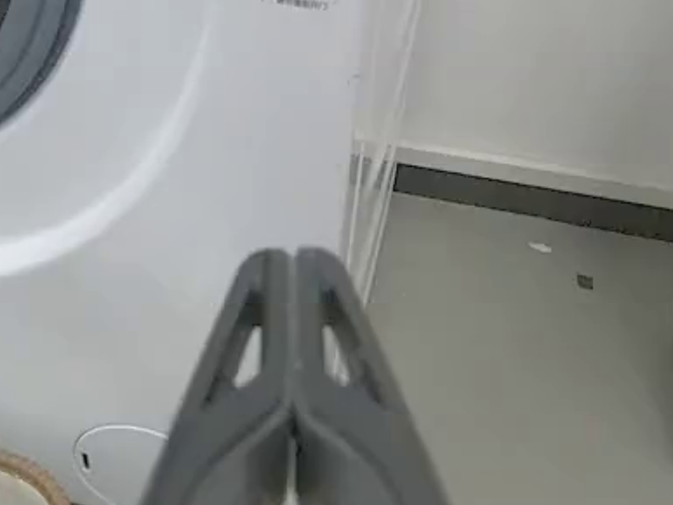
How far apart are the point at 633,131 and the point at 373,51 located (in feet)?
1.938

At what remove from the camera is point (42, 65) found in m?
0.422

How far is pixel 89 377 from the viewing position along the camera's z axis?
1.745 feet

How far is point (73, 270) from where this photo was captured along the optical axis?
0.475m

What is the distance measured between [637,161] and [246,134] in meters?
0.653

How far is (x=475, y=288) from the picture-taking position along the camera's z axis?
0.915 meters

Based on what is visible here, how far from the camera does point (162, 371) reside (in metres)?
0.513

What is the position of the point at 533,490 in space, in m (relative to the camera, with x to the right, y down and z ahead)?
(0.161, 0.195, 0.725)

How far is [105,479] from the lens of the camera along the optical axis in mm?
602

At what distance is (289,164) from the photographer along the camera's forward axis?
15.91 inches

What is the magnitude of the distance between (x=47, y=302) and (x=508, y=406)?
1.489ft

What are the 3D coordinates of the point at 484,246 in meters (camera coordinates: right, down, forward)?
(0.164, -0.008, 0.975)

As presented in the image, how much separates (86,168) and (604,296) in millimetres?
629

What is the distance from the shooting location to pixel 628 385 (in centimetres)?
82.5

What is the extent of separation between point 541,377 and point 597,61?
0.322 m

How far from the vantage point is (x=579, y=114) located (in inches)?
36.22

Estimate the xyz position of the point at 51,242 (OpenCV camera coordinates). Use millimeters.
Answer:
(-162, -6, 477)
